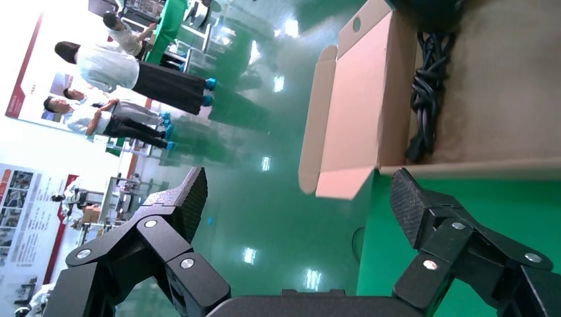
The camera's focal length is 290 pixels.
<question>Give me the direct distance from the spot at (38,140) to the spot at (78,207). Give it in m.</question>
<answer>approx. 1.61 m</answer>
<question>From where the camera stands, is the spot at (533,228) or the spot at (371,167) closer?</question>
<answer>the spot at (533,228)</answer>
<question>Estimate how far from the lens the spot at (135,17) is. Give it in m.</question>
<answer>approx. 5.00 m</answer>
<question>i need the depth for the spot at (78,207)
Give it in m.</question>
<answer>approx. 6.28 m</answer>
<question>How far into the scene is the spot at (38,140), counting from the camera? Give it in m.</question>
<answer>approx. 5.87 m</answer>
